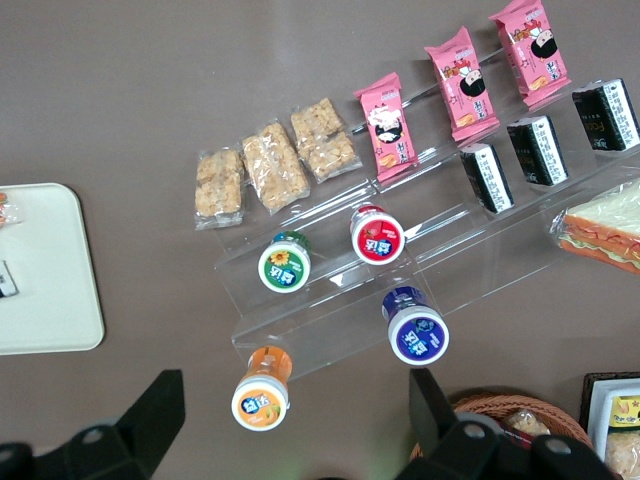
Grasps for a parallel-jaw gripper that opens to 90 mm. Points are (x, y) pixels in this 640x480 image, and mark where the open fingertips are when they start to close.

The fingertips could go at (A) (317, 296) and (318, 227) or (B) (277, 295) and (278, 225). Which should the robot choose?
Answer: B

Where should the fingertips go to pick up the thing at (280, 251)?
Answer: [[256, 248], [317, 274]]

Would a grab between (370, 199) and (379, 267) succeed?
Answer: Yes

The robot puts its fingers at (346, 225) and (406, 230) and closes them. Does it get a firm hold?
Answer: Yes

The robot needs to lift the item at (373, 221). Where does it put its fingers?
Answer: [[346, 251], [404, 217]]

